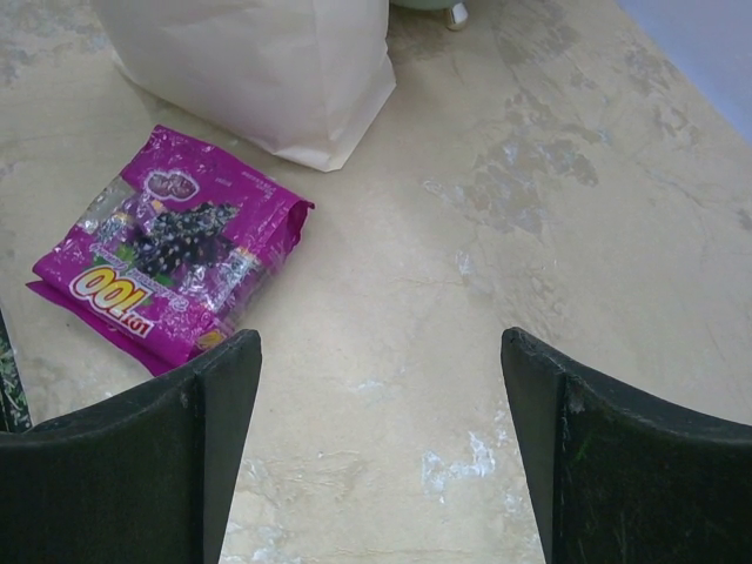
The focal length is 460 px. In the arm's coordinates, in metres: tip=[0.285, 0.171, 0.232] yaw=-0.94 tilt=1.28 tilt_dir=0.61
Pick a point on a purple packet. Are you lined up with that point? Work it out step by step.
Purple packet: pixel (166, 259)
Spot straight below the gripper: (364, 418)
Gap right in the image ~ -0.146 m
Gap up in the image ~ 0.104 m
Image right, in the arm's axes = (cos(yaw), sin(yaw)) = (cos(-0.94), sin(-0.94)) = (0.590, -0.808)
Image up, in the arm's axes = (-sin(yaw), cos(yaw)) = (0.808, 0.590)
Move = gap right * image right + gap up * image up = -0.146 * (0.590, -0.808) + 0.104 * (0.808, 0.590) = (-0.002, 0.179) m
Target = tip + move = (0.285, 0.171) + (-0.002, 0.179) = (0.283, 0.350) m
Length of the move = sqrt((-0.002)**2 + 0.179**2) = 0.179 m
Lined up (within 0.02 m)? 0.179 >= 0.02, so no
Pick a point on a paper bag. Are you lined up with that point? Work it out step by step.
Paper bag: pixel (294, 75)
Spot straight below the gripper: (364, 418)
Gap right in the image ~ -0.053 m
Gap up in the image ~ 0.216 m
Image right, in the arm's axes = (cos(yaw), sin(yaw)) = (cos(-0.94), sin(-0.94)) = (0.590, -0.808)
Image up, in the arm's axes = (-sin(yaw), cos(yaw)) = (0.808, 0.590)
Move = gap right * image right + gap up * image up = -0.053 * (0.590, -0.808) + 0.216 * (0.808, 0.590) = (0.143, 0.170) m
Target = tip + move = (0.285, 0.171) + (0.143, 0.170) = (0.428, 0.341) m
Length of the move = sqrt(0.143**2 + 0.170**2) = 0.222 m
Lined up (within 0.02 m)? 0.222 >= 0.02, so no
